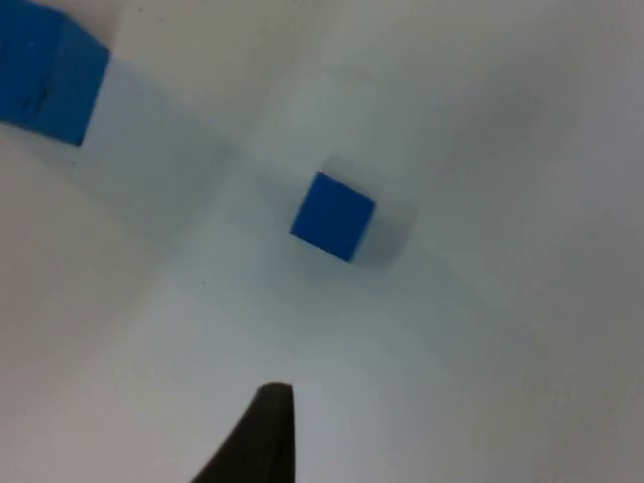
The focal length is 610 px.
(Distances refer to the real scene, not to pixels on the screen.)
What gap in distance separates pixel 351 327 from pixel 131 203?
133 millimetres

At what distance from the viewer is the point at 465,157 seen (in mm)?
320

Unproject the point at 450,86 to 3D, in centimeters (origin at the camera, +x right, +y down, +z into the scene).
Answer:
(6.7, -9.0, 32.0)

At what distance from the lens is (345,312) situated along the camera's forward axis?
12.58 inches

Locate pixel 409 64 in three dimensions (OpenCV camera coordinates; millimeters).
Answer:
(46, -101, 321)

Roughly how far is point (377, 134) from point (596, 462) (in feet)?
0.662

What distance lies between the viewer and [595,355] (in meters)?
0.315

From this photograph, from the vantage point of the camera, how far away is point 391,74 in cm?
32.1

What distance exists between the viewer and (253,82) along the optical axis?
1.059 ft

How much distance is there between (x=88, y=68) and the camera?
0.306 m

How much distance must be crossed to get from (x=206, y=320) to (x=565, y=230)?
0.627 ft

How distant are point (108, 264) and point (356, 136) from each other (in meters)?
0.147

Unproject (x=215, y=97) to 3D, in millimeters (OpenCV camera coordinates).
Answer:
(-55, -85, 323)

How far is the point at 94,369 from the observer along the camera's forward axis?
0.322m

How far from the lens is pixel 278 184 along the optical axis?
0.322 m

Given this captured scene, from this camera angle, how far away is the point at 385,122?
321 mm

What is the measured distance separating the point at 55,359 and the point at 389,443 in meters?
0.179

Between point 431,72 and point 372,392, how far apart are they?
6.67 inches
